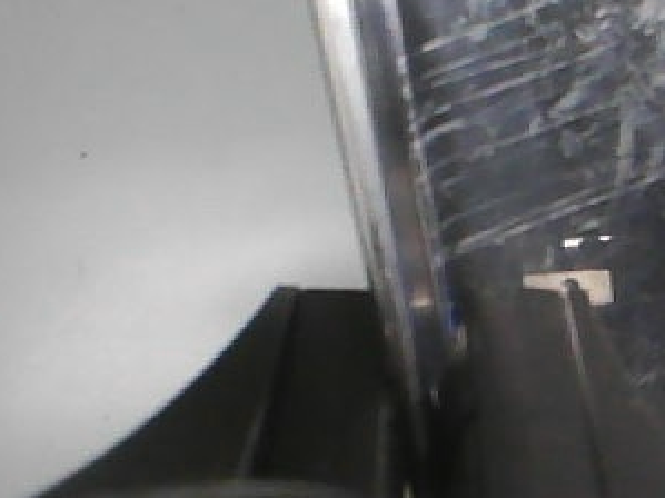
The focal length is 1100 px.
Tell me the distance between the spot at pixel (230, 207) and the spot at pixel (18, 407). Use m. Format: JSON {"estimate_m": 0.320}
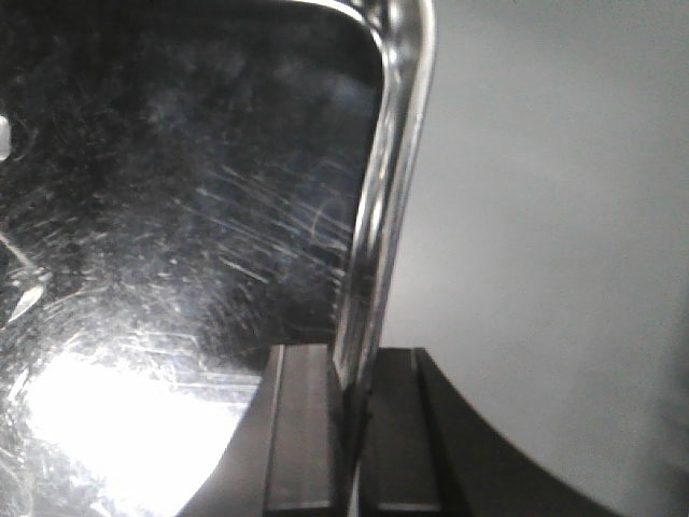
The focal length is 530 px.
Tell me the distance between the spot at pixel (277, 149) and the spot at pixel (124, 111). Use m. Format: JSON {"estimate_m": 0.044}
